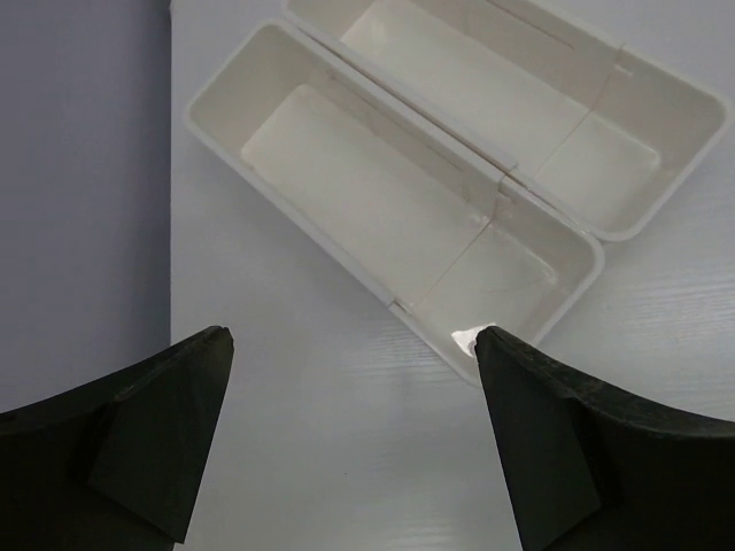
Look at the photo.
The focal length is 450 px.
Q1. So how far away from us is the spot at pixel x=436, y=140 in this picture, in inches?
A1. 10.1 in

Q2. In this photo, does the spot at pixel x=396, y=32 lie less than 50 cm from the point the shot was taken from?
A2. yes

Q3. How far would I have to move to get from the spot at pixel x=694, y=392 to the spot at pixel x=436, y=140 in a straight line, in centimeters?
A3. 20.6 cm

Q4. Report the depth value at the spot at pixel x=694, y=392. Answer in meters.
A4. 0.254 m

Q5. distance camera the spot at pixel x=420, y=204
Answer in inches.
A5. 12.2 in

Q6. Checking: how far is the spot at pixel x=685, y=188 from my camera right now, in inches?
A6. 10.9 in

